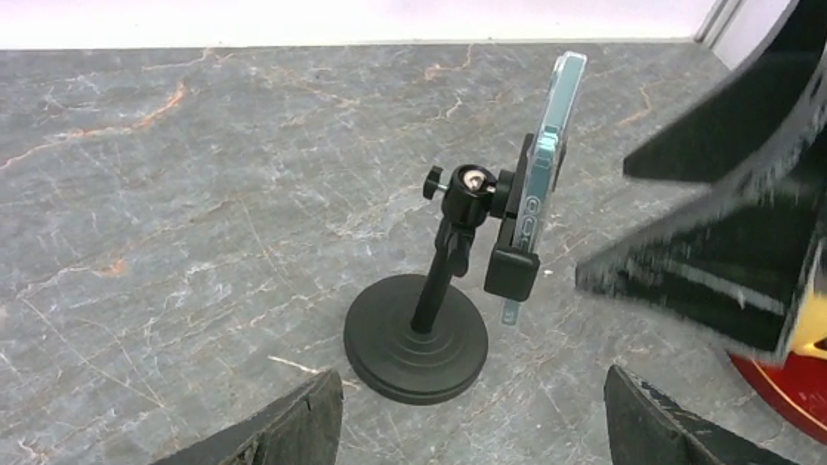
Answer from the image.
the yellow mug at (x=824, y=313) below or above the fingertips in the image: above
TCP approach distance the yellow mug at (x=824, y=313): 0.227 metres
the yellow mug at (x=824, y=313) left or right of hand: right
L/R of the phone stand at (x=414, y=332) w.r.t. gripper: left
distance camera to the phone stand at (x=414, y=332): 0.439 metres
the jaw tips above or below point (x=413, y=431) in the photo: above
